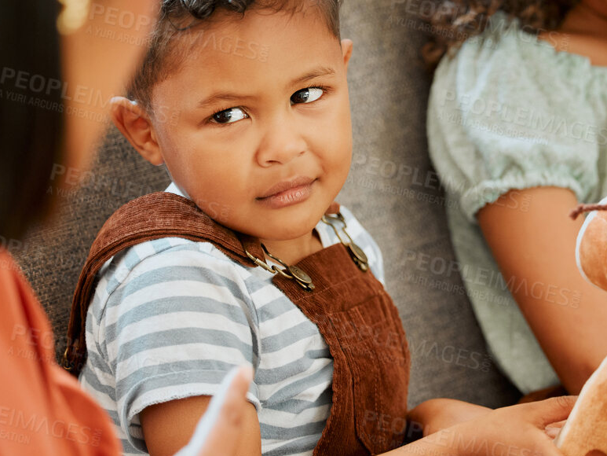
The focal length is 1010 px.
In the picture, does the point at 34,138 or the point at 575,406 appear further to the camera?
the point at 575,406

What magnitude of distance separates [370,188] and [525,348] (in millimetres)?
236

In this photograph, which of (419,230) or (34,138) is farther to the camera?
(419,230)

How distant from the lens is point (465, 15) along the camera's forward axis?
3.44ft

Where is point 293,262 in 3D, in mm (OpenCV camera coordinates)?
(-7, 28, 835)

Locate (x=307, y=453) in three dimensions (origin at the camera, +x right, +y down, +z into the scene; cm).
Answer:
(0, 18, 80)

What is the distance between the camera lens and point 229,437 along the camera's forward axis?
56 centimetres

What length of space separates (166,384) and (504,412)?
0.84 ft

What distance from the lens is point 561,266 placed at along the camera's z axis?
0.93 m

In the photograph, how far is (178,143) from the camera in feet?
2.43

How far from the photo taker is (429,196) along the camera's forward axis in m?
1.07

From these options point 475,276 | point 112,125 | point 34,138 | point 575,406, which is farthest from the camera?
point 475,276

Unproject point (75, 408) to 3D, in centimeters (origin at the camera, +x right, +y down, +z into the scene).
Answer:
(-13, 10, 59)

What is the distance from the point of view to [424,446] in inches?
29.8

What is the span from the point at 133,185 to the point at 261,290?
0.66 ft

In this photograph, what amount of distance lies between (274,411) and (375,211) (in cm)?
31

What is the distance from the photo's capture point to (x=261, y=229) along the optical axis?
0.77 m

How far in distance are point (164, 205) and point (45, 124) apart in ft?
1.05

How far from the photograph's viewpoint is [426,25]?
109cm

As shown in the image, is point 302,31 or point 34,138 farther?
point 302,31

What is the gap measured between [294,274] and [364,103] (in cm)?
29

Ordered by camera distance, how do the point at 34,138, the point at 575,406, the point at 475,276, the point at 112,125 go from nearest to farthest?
1. the point at 34,138
2. the point at 575,406
3. the point at 112,125
4. the point at 475,276

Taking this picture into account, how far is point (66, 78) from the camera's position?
472mm
